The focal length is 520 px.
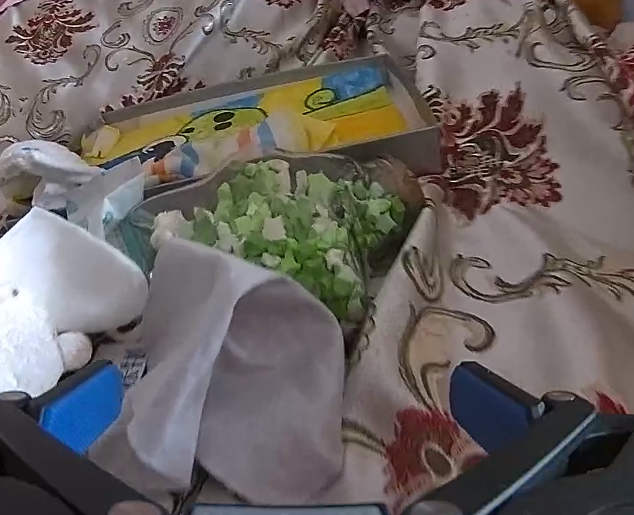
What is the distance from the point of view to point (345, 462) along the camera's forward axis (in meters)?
0.197

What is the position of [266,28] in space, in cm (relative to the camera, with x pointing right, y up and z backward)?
(-6.5, 30.5, -63.4)

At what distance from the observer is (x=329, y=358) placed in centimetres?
20.4

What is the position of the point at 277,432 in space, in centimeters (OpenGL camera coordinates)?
(-1.5, -6.9, -19.3)

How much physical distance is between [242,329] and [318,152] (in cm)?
15.1

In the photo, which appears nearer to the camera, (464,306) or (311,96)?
(464,306)

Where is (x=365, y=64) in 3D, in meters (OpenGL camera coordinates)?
(0.055, 0.211, -0.535)

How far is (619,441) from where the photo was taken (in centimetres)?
7.1

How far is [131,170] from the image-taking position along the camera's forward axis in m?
0.279

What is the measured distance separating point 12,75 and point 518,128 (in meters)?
0.636

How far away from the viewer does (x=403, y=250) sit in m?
0.264

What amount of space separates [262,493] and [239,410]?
0.035 meters

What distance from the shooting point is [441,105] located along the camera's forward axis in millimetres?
413

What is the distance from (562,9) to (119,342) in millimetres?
453

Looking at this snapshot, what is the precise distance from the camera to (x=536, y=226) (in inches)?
11.36

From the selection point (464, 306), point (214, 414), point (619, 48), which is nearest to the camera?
point (214, 414)

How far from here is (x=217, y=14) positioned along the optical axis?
2.027ft

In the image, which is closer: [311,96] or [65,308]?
[65,308]

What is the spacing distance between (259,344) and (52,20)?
71.5 centimetres

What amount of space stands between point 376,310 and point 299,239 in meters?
0.056

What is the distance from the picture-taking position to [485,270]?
0.280 meters

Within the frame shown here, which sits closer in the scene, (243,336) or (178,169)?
(243,336)

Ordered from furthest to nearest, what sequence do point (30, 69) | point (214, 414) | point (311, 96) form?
point (30, 69), point (311, 96), point (214, 414)
